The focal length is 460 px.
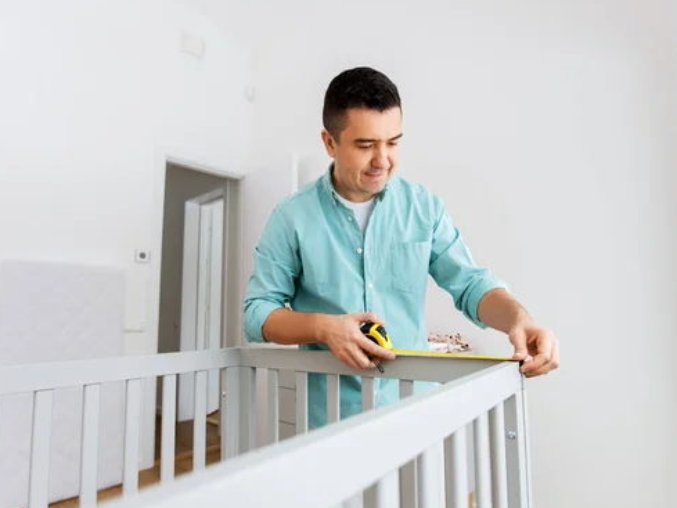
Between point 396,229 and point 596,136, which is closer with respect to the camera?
point 396,229

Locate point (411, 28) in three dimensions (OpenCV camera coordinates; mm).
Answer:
(394, -1214, 2510)

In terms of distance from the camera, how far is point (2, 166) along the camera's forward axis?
2.23 meters

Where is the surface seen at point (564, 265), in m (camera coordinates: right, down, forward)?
(0.90, 0.04, 1.86)

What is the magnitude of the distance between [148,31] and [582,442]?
3.16 meters

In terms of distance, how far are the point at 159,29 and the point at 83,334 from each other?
192cm

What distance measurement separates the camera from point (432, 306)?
7.36 feet

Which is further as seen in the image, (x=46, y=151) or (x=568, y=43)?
(x=46, y=151)

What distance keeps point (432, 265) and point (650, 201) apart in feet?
3.64

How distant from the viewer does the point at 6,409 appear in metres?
2.08

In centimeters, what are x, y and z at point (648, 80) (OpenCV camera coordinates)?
(114, -63, 172)

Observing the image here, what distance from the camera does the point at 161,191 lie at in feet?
9.32

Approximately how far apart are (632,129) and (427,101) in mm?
961

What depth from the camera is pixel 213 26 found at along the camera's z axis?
3234mm

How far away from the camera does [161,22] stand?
2922 millimetres

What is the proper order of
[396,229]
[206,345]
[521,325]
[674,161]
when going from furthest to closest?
1. [206,345]
2. [674,161]
3. [396,229]
4. [521,325]

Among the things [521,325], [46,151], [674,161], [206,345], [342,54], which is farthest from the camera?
[206,345]

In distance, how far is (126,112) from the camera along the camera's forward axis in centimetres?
272

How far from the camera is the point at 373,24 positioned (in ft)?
8.96

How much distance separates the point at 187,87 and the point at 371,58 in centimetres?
123

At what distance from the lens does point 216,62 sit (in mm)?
3240

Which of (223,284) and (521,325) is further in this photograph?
(223,284)

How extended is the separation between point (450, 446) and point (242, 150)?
10.3 feet
